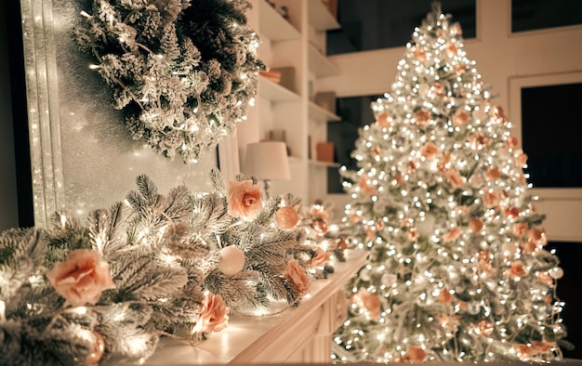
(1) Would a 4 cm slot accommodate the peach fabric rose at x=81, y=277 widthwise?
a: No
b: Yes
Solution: a
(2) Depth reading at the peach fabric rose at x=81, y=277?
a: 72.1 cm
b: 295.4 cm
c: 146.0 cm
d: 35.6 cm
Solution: a
